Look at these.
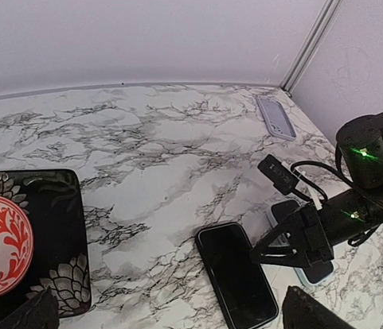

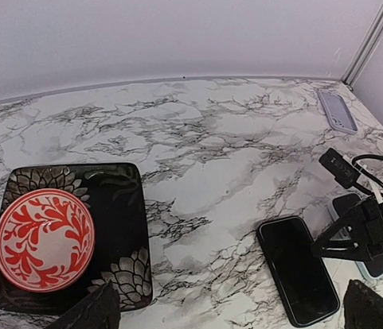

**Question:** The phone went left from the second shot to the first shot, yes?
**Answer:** yes

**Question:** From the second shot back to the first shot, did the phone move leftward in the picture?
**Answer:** yes

